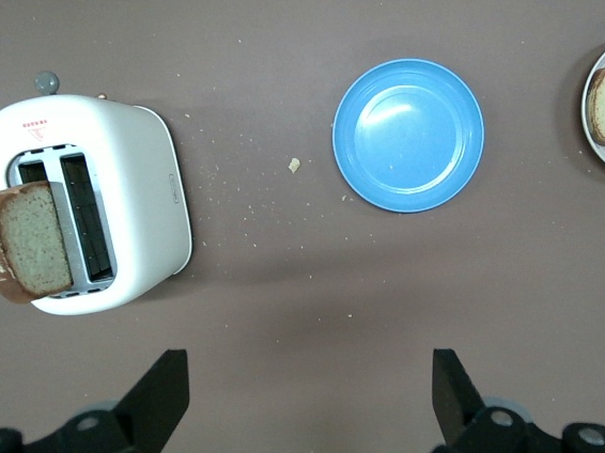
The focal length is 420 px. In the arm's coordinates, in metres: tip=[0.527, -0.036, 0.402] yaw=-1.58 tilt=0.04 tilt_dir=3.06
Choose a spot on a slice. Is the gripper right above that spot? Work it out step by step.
Slice: at (31, 270)
Going straight down, the gripper lands at: (331, 208)
Offset right in the image: about -0.263 m
Offset up in the image: about -0.019 m
Image right, in the arm's axes = (cos(yaw), sin(yaw)) = (cos(-1.58), sin(-1.58)) = (-0.009, -1.000)
Image up, in the arm's axes = (-sin(yaw), cos(yaw)) = (1.000, -0.009)
Move = offset right * image right + offset up * image up = -0.263 * (-0.009, -1.000) + (-0.019) * (1.000, -0.009) = (-0.017, 0.263) m
Goal = tip + move = (0.527, -0.036) + (-0.017, 0.263) = (0.510, 0.227) m
Distance to move = sqrt((-0.017)^2 + 0.263^2) = 0.264 m
Lined up (within 0.02 m)? 0.264 >= 0.02, so no
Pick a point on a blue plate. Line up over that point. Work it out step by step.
Blue plate: at (409, 126)
Going straight down, the gripper lands at: (331, 208)
Offset right in the image: about 0.108 m
Offset up in the image: about 0.108 m
Image right, in the arm's axes = (cos(yaw), sin(yaw)) = (cos(-1.58), sin(-1.58)) = (-0.009, -1.000)
Image up, in the arm's axes = (-sin(yaw), cos(yaw)) = (1.000, -0.009)
Move = offset right * image right + offset up * image up = 0.108 * (-0.009, -1.000) + 0.108 * (1.000, -0.009) = (0.107, -0.109) m
Goal = tip + move = (0.527, -0.036) + (0.107, -0.109) = (0.634, -0.145) m
Distance to move = sqrt(0.107^2 + (-0.109)^2) = 0.153 m
Lined up before moving (within 0.02 m)? 0.153 >= 0.02, so no
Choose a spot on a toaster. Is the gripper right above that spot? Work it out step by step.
Toaster: at (105, 153)
Going straight down, the gripper lands at: (331, 208)
Offset right in the image: about -0.217 m
Offset up in the image: about 0.083 m
Image right, in the arm's axes = (cos(yaw), sin(yaw)) = (cos(-1.58), sin(-1.58)) = (-0.009, -1.000)
Image up, in the arm's axes = (-sin(yaw), cos(yaw)) = (1.000, -0.009)
Move = offset right * image right + offset up * image up = -0.217 * (-0.009, -1.000) + 0.083 * (1.000, -0.009) = (0.085, 0.216) m
Goal = tip + move = (0.527, -0.036) + (0.085, 0.216) = (0.612, 0.180) m
Distance to move = sqrt(0.085^2 + 0.216^2) = 0.232 m
Lined up (within 0.02 m)? 0.232 >= 0.02, so no
